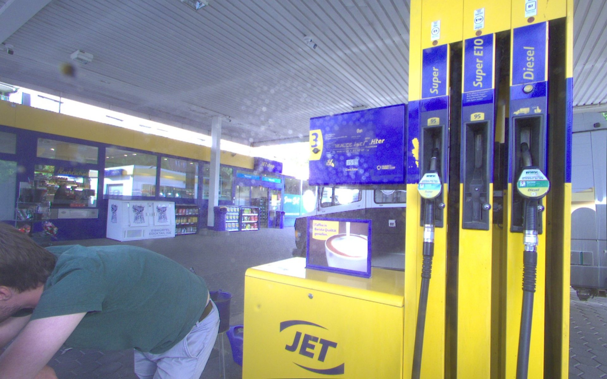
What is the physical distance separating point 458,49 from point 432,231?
4.26 metres

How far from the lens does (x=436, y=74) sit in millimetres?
1151

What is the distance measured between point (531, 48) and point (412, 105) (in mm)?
398

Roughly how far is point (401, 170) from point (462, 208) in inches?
15.7

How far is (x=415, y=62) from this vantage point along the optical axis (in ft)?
3.86

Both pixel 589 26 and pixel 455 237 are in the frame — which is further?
pixel 455 237

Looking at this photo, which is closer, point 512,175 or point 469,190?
point 512,175

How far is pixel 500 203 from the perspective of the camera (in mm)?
1175

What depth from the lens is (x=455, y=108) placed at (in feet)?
4.21

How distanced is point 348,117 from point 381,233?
14.2 feet

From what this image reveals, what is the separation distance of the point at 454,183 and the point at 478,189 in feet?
0.43

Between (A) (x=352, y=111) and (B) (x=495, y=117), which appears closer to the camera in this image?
(B) (x=495, y=117)

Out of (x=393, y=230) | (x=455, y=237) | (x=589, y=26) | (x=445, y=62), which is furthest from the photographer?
(x=393, y=230)

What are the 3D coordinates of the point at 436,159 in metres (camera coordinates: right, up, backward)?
(0.54, 0.14, -1.26)

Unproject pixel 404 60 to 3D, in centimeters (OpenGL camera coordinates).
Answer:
(38, 49, -116)

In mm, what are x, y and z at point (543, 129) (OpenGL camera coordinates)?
(851, 224, -1100)

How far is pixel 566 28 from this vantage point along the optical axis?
1011 millimetres

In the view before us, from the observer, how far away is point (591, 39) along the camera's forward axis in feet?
3.57

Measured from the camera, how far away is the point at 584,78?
1.11 m

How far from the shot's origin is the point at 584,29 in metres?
1.05

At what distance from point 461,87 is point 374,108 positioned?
0.39 meters

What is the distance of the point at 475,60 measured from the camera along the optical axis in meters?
1.10

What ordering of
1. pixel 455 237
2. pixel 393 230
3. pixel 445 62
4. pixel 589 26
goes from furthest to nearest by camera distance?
pixel 393 230
pixel 455 237
pixel 445 62
pixel 589 26
